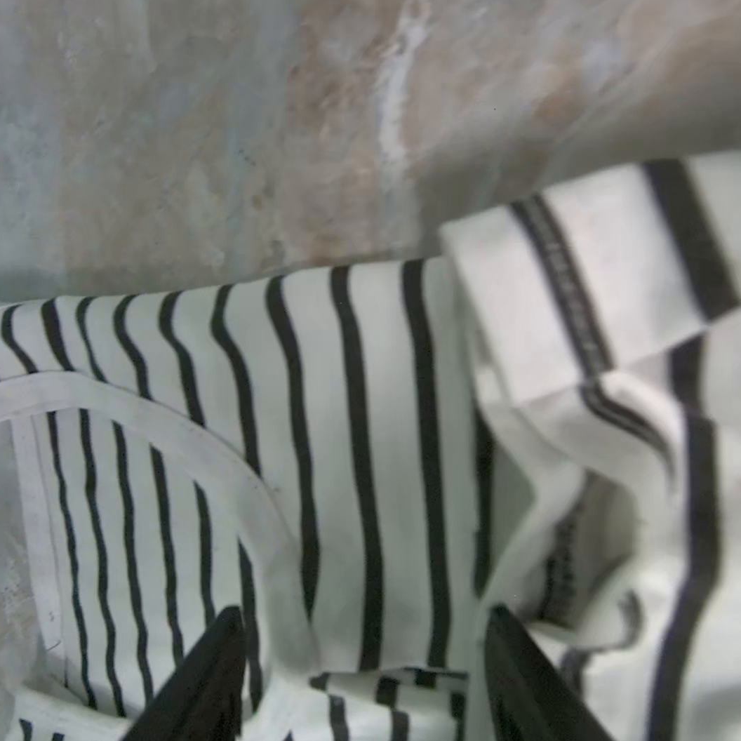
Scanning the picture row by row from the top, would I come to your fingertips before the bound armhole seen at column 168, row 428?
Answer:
No
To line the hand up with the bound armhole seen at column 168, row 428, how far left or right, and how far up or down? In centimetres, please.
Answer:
6.2 centimetres left, then 0.1 centimetres up
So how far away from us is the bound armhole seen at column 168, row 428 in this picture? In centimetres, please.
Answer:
Approximately 14.8 centimetres
